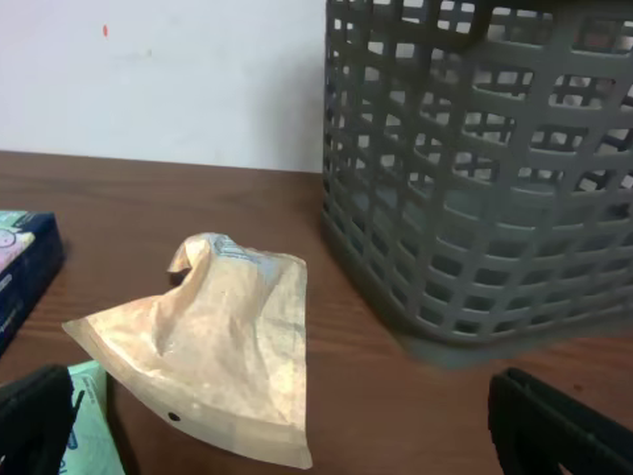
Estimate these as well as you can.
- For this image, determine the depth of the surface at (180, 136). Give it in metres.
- Somewhere near 0.589 m.
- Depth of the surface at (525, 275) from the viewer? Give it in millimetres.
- The camera is 277 mm from the surface at (525, 275).
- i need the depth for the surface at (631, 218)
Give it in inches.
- Maybe 11.0 in.
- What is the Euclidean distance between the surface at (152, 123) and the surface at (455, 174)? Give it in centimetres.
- My estimate is 47.0 cm.
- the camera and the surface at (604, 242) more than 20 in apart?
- no
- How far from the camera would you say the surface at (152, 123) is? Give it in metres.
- About 0.576 m from the camera.
